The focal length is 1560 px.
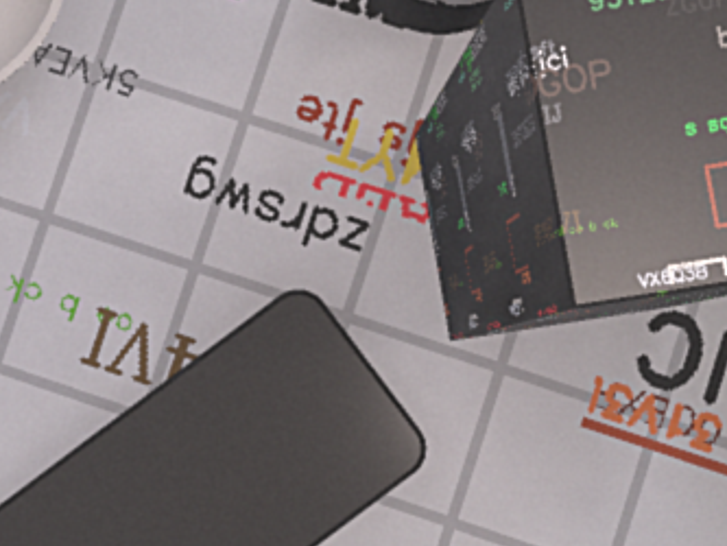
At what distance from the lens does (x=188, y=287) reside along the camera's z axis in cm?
49.7

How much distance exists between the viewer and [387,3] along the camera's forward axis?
19.31 inches

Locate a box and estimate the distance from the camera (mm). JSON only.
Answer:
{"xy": [677, 129], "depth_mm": 306}

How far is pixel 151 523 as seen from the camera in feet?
1.582

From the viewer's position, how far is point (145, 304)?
495mm

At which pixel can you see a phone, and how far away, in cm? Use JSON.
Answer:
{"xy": [188, 503], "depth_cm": 48.3}
